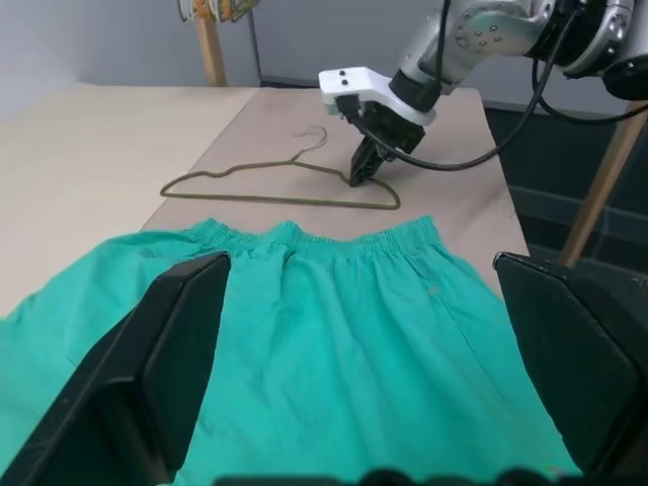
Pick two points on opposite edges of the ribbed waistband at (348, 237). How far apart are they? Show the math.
True span ≈ 21.5 cm
Edge pixels: (197, 240), (437, 236)
Apparent span = sqrt((437 - 197)^2 + (240 - 236)^2) = 240 px
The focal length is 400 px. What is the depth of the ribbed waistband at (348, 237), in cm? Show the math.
Distance = focal length * true span / apparent span = 400 * 21.5 / 240 = 35.8 cm
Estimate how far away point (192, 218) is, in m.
0.422
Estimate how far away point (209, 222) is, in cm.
38.3
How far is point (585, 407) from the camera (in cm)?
7.0
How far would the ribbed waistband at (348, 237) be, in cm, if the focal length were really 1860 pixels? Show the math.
Distance = focal length * true span / apparent span = 1860 * 21.5 / 240 = 166.6 cm
